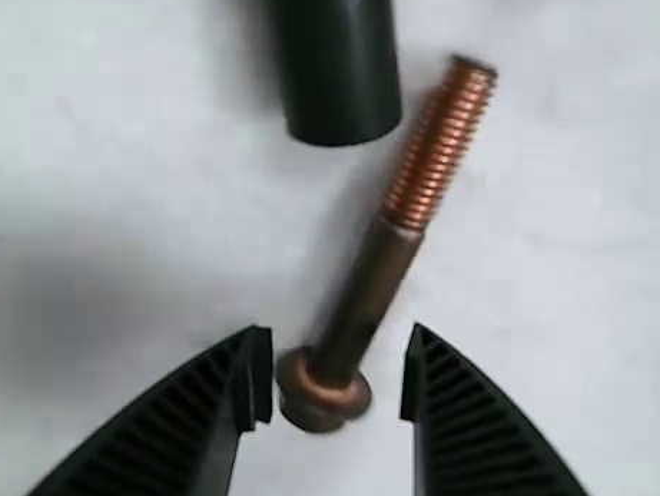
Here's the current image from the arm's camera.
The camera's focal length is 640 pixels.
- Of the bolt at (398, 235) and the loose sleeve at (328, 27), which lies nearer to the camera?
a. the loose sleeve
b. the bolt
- a
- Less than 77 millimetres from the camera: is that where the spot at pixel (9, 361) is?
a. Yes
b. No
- b
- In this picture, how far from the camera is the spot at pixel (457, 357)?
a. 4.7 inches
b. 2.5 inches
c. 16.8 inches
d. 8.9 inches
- a
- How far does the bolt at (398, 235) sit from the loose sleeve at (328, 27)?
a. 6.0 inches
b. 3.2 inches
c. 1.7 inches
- c
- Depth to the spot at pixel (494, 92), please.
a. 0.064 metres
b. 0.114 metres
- b
